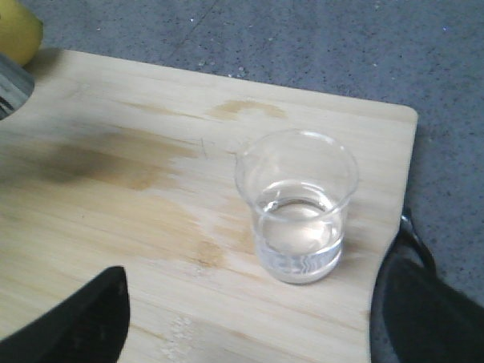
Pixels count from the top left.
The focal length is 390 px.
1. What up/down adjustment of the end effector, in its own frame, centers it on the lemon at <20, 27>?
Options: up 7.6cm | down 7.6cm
up 7.6cm
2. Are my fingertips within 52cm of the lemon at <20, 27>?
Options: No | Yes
Yes
